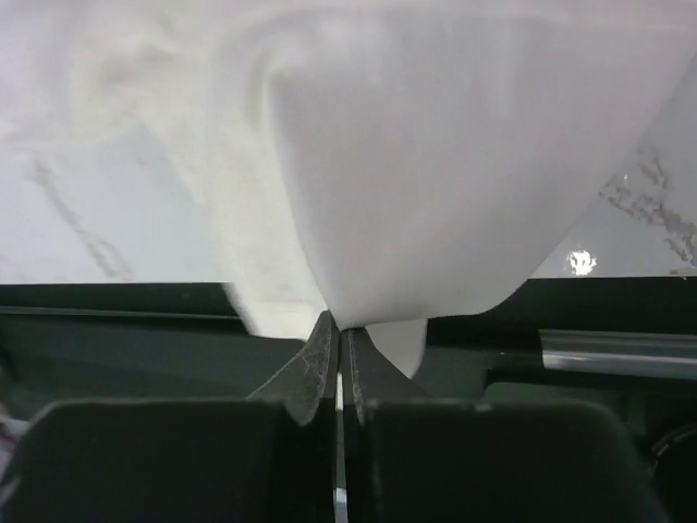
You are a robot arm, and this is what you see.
Taking 290 millimeters as the threshold, is point (525,138) beyond it from the camera?
=> no
As seen in the photo, which lies farther from the camera: point (219,397) or point (616,146)?
=> point (219,397)
Work out how far point (243,154) is from the camera's viewpoint. [mm] A rough figure will do.
=> 214 millimeters
From where the camera sits, does point (300,119) lie nearer than point (292,239)?
=> yes
